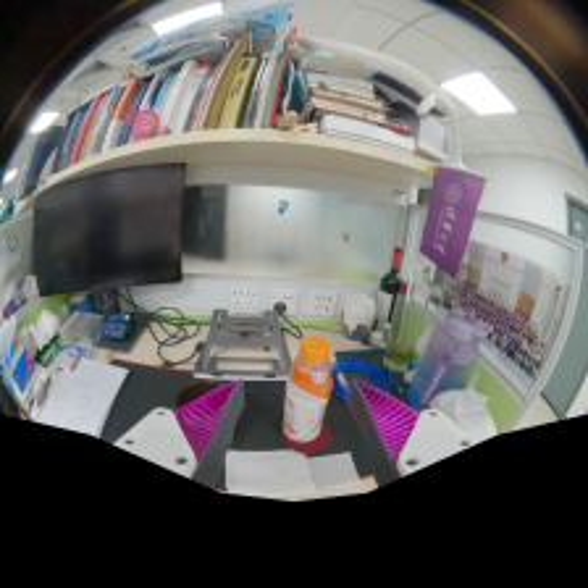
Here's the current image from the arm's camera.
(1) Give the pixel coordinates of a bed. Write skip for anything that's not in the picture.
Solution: skip
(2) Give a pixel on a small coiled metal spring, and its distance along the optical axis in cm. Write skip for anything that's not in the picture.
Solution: skip
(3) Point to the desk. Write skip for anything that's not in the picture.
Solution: (237, 355)
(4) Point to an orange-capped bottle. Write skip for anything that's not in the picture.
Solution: (311, 389)
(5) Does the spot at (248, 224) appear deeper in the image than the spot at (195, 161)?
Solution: yes
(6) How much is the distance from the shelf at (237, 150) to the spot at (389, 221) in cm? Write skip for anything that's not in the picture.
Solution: 49.4
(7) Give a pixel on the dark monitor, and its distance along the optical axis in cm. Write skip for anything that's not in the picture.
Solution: (111, 227), 41.7 cm
